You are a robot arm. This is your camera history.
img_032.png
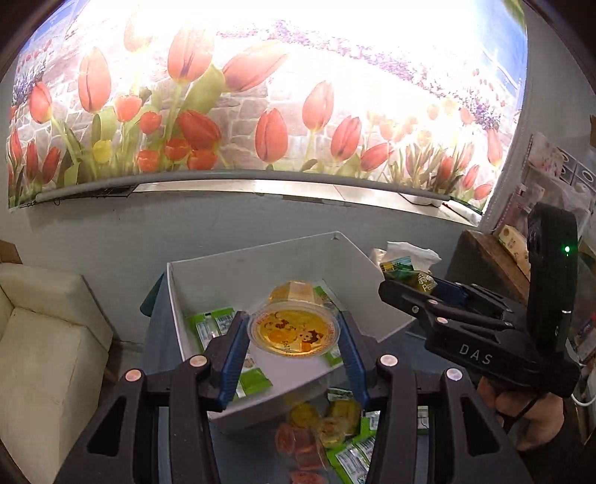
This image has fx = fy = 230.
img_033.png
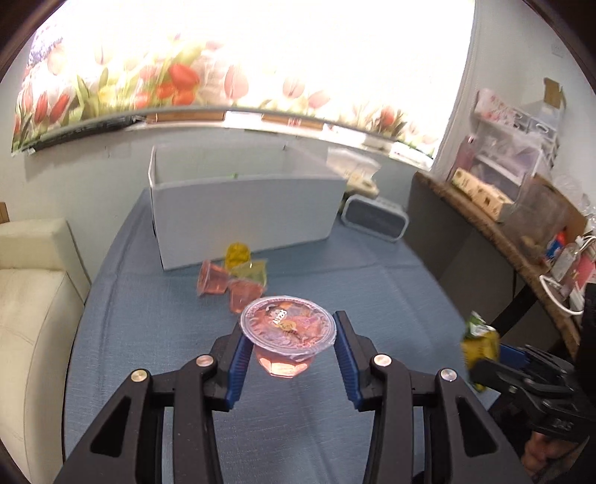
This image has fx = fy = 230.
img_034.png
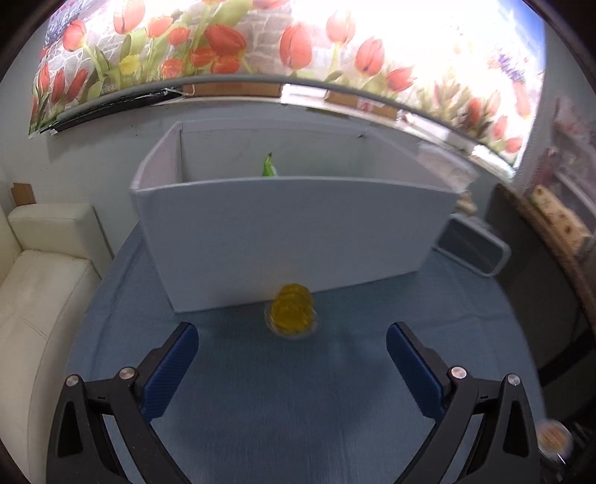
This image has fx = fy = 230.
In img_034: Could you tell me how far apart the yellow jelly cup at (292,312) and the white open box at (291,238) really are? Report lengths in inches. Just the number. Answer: 2.5
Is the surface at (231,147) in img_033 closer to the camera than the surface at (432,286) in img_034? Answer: Nope
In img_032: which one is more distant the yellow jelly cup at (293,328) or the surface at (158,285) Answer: surface at (158,285)
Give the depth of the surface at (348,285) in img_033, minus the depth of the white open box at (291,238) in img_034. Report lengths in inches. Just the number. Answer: 6.8
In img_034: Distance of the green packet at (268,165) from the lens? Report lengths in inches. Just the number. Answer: 9.6
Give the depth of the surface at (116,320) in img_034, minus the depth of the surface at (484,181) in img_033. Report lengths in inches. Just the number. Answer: -19.9
